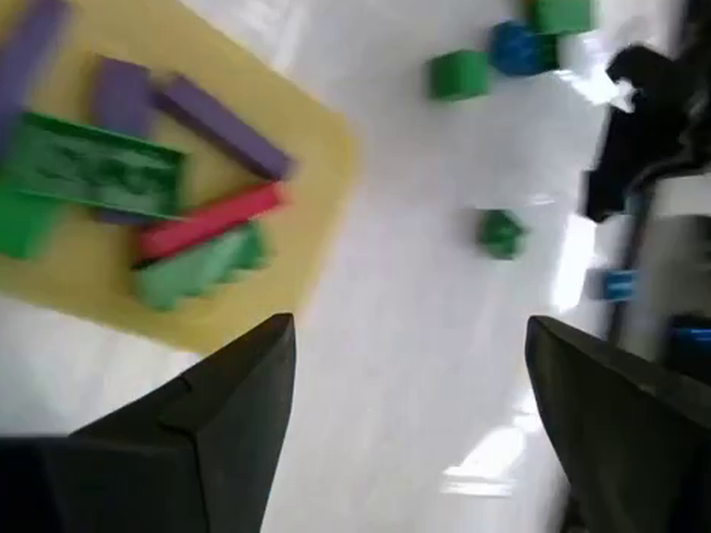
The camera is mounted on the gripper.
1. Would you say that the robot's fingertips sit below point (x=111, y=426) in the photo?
no
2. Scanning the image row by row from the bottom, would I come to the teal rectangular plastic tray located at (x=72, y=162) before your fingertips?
no
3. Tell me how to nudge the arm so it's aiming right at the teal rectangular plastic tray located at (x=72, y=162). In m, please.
left by 0.136 / up by 0.024
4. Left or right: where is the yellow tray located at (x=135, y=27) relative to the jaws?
left
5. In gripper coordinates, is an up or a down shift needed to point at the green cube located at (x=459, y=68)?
up
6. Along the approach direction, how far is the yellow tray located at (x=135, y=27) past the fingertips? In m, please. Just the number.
0.174
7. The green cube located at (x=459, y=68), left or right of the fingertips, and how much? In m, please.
right by 0.052
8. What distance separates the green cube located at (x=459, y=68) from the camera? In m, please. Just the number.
0.346
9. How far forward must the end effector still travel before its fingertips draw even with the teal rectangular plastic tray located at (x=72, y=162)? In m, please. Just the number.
0.111
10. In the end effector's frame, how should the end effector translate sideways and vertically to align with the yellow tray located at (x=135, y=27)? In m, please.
left by 0.128 / up by 0.081
